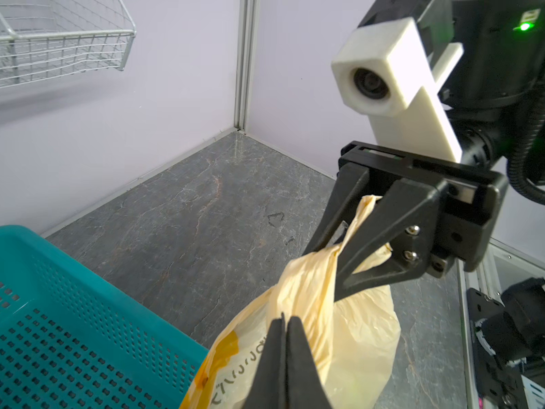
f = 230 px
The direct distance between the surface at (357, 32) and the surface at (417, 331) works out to 47 cm.
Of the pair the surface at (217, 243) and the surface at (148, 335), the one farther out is the surface at (217, 243).
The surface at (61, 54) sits 23 cm from the camera.
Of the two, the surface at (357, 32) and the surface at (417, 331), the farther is the surface at (417, 331).
